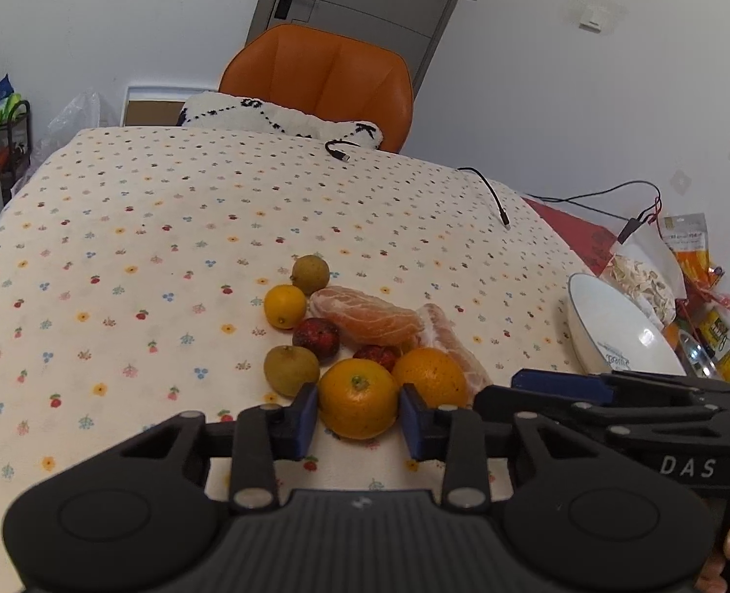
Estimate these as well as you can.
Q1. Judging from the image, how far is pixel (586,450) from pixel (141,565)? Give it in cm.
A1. 10

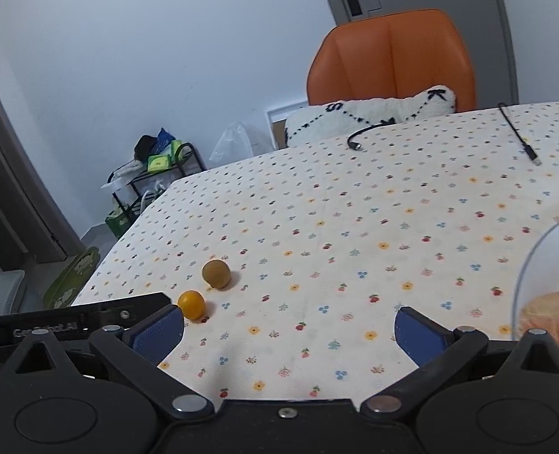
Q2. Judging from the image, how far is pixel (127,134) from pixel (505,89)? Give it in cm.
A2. 229

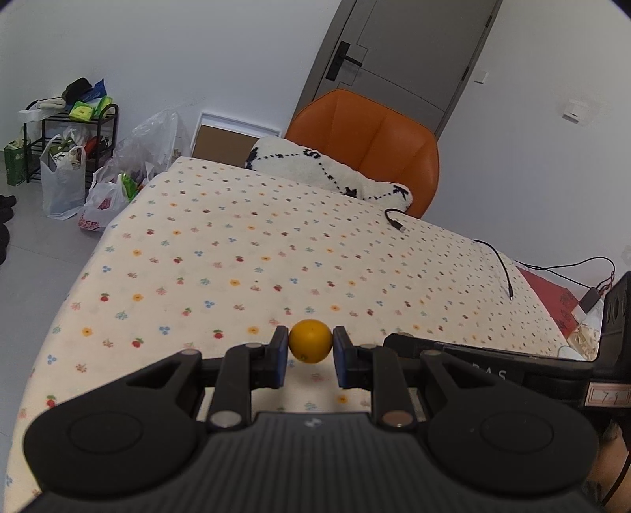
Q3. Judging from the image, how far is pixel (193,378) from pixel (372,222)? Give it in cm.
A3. 38

